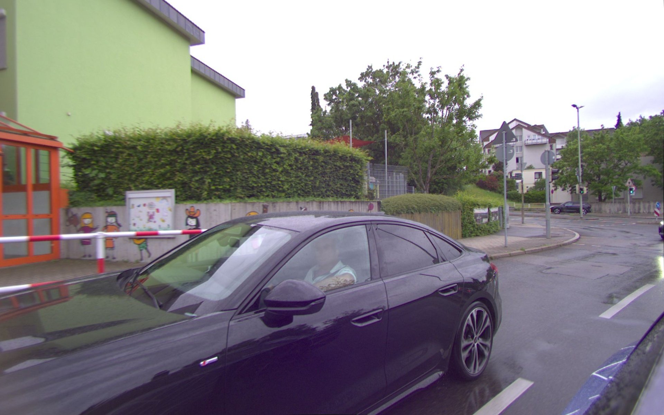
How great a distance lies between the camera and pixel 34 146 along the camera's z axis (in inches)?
323

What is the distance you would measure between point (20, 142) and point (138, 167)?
2.44m

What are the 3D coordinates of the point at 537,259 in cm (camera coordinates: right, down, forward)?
(567, 146, 928)

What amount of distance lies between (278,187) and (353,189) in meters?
3.12

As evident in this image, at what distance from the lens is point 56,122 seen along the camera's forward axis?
1224 centimetres

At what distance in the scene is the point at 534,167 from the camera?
2886 inches

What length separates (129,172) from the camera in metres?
8.95

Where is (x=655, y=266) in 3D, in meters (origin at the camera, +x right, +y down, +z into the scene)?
(8.08, 1.49, 8.47)

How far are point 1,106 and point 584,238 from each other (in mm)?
22672

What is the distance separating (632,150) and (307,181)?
167 ft

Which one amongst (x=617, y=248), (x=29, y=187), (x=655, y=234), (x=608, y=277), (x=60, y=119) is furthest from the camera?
(x=655, y=234)

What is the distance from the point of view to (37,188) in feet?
29.3

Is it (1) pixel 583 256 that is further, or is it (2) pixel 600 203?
(2) pixel 600 203

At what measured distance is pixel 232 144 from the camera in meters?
8.48

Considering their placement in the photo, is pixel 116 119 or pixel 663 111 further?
pixel 663 111

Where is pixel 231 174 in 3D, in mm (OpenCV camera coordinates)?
(-2403, -707, 8614)

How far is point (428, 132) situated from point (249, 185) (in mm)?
22168

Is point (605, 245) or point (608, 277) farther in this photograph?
point (605, 245)

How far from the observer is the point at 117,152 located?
905 centimetres

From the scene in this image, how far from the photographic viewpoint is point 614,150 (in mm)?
48329

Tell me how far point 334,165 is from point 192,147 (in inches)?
169

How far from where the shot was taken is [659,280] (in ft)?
22.2

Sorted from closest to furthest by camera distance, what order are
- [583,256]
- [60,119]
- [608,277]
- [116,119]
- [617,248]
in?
[608,277]
[583,256]
[617,248]
[60,119]
[116,119]
